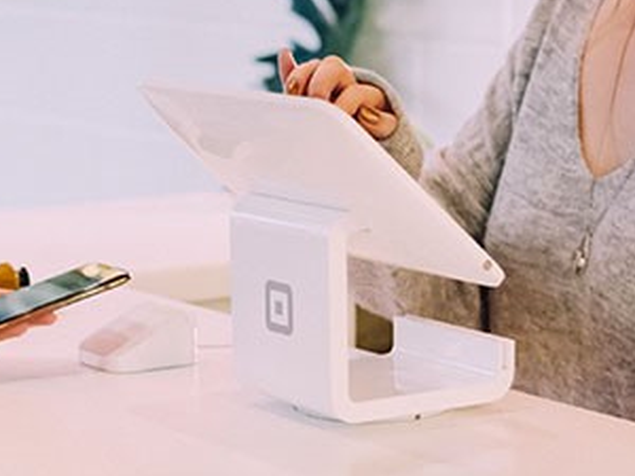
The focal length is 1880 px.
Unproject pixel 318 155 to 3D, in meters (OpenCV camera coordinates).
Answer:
(0.00, -0.07, 1.61)

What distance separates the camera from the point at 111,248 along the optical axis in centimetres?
280

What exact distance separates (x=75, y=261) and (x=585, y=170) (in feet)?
2.76

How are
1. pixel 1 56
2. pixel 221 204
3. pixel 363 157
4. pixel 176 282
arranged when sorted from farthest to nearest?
pixel 1 56
pixel 221 204
pixel 176 282
pixel 363 157

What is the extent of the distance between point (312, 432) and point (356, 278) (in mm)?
605

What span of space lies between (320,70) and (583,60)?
0.36 meters

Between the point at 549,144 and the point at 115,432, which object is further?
the point at 549,144

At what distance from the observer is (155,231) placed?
118 inches

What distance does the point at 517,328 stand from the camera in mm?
2205

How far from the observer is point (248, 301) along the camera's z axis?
172cm

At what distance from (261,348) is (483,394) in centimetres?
21

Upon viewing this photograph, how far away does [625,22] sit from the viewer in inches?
86.3

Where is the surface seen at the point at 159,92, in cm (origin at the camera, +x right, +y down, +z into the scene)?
(-15, -14, 176)

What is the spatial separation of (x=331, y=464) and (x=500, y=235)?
0.71m

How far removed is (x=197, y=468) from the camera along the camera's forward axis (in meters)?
1.54

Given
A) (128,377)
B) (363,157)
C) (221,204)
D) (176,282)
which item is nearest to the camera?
(363,157)

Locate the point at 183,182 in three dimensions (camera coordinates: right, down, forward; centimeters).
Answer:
(-33, -14, 466)

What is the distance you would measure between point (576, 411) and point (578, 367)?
363 mm

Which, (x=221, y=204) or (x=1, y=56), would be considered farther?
(x=1, y=56)

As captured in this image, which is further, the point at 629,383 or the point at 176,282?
the point at 176,282

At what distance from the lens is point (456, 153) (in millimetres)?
2324

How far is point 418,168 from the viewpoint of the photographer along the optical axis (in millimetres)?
2129

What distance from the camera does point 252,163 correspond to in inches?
67.9
